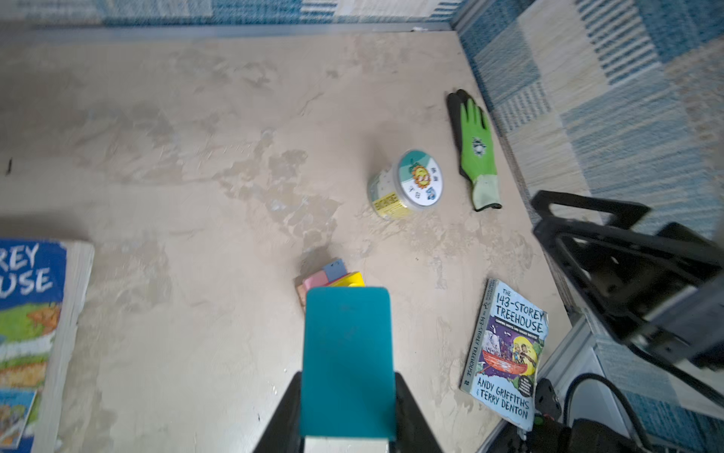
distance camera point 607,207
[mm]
It's about 220 mm away.
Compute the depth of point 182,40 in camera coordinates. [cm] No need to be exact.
Approximately 34 cm.
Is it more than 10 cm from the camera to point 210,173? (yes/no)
yes
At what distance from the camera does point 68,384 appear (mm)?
242 mm.
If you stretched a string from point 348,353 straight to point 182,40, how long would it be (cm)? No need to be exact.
About 43 cm.
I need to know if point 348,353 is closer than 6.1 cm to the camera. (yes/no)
no
